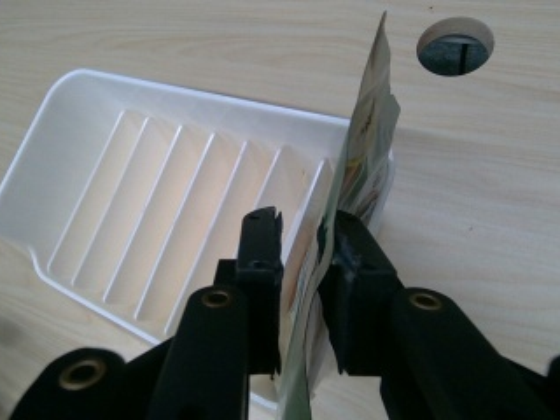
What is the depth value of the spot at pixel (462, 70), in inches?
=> 10.8 in
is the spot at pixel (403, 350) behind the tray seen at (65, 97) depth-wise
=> no
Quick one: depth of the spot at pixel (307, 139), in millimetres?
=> 206 mm
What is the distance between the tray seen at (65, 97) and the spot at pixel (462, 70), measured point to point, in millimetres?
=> 279 mm
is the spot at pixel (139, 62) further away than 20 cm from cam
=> yes
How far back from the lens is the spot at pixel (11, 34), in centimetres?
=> 43.9 cm
